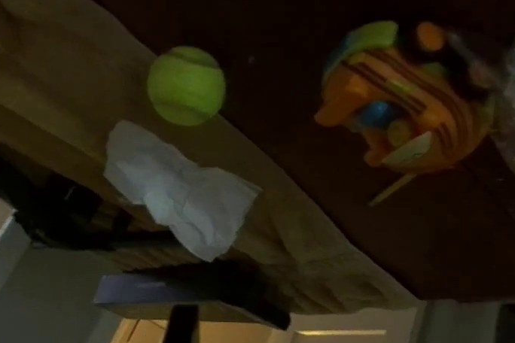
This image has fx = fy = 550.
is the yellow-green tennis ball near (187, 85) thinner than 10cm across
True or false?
True
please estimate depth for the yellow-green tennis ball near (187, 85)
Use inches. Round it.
Approx. 17in
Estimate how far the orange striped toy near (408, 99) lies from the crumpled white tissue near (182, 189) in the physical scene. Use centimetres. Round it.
Approx. 30cm
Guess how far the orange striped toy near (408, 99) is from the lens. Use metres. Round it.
Approx. 0.35m
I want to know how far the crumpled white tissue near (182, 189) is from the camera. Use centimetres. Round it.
Approx. 59cm
